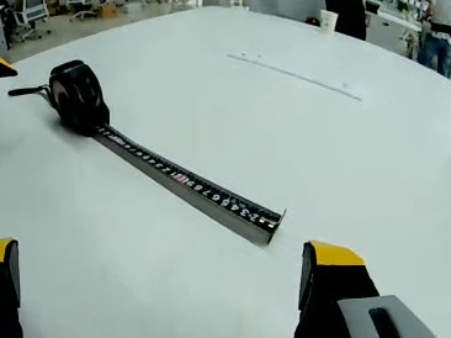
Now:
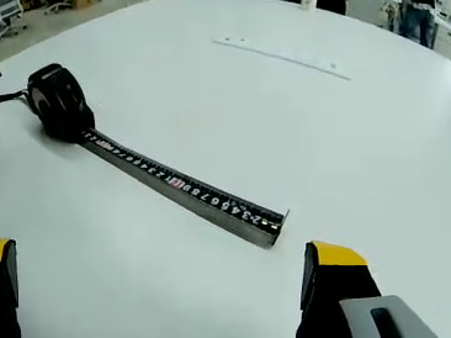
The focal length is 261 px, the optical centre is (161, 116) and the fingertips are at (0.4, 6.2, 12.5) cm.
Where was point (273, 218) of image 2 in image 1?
[271, 217]
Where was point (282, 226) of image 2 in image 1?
[279, 225]
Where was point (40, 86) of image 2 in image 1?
[61, 79]
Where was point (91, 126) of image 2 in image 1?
[106, 121]
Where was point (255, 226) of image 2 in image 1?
[253, 223]
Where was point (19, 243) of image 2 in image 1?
[20, 243]
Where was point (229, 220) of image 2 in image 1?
[228, 216]
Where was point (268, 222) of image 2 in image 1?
[265, 220]
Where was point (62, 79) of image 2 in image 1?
[82, 73]
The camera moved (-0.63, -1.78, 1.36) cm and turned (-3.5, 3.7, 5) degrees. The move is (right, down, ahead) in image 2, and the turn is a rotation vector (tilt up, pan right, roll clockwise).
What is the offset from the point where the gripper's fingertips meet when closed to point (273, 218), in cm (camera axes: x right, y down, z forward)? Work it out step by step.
In image 1: (271, 217)
Lens distortion: too large to triangulate
Depth by eye ≈ 18.6 cm
Right of the camera ≈ 9.1 cm
Down from the camera ≈ 8.3 cm
Offset = (right, down, depth) − fingertips = (9.1, 8.3, 18.6) − (0.4, 6.2, 12.5) = (8.7, 2.1, 6.1) cm
If I closed now, would that point be between the fingertips? no
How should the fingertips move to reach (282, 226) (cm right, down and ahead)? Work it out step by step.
In image 1: (279, 225)
Lens distortion: too large to triangulate
Depth by eye ≈ 17.9 cm
Right of the camera ≈ 9.7 cm
Down from the camera ≈ 8.7 cm
Offset = (right, down, depth) − fingertips = (9.7, 8.7, 17.9) − (0.4, 6.2, 12.5) = (9.3, 2.5, 5.4) cm
If I closed now, would that point be between the fingertips? no
